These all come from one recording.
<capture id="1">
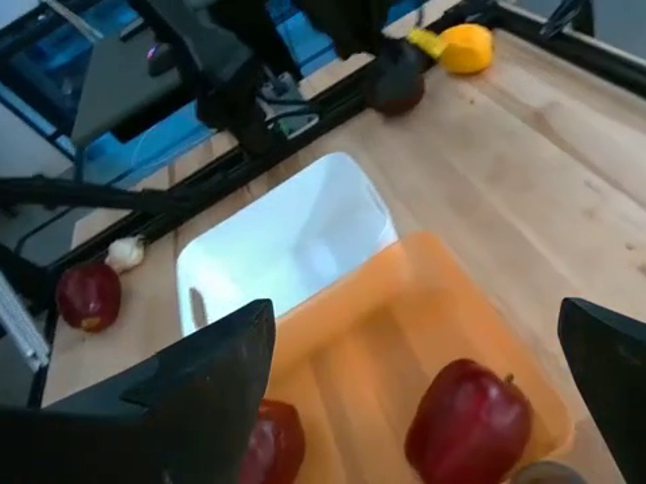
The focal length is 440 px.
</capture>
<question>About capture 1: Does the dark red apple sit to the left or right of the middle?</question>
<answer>right</answer>
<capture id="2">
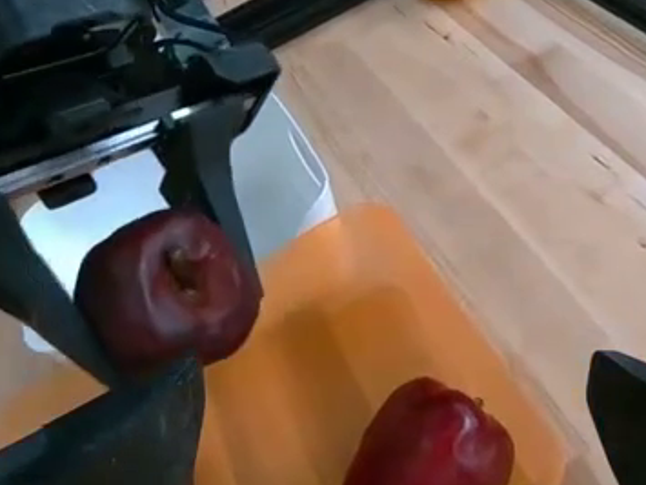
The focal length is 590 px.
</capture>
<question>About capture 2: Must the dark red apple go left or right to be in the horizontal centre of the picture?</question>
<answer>right</answer>
